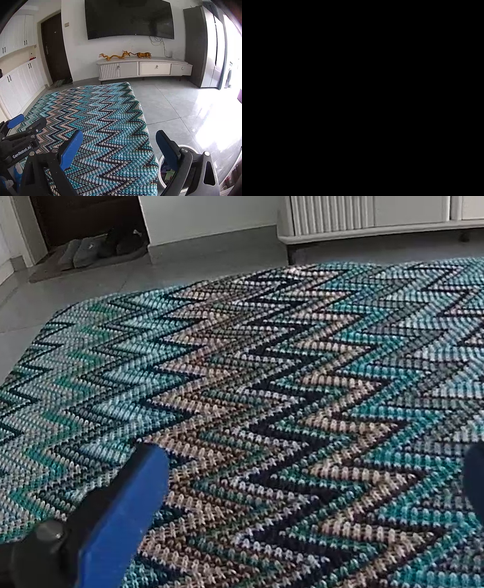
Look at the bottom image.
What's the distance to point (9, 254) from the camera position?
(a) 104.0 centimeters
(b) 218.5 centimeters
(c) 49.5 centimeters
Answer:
b
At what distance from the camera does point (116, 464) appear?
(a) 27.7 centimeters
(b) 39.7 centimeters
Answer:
a
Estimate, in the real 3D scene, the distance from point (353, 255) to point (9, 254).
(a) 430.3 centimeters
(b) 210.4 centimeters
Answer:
b
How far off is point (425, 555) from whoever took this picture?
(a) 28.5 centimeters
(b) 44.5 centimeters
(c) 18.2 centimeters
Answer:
c
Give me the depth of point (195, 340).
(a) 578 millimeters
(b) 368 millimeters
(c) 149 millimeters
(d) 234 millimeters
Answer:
b
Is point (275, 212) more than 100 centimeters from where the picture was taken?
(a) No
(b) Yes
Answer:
b
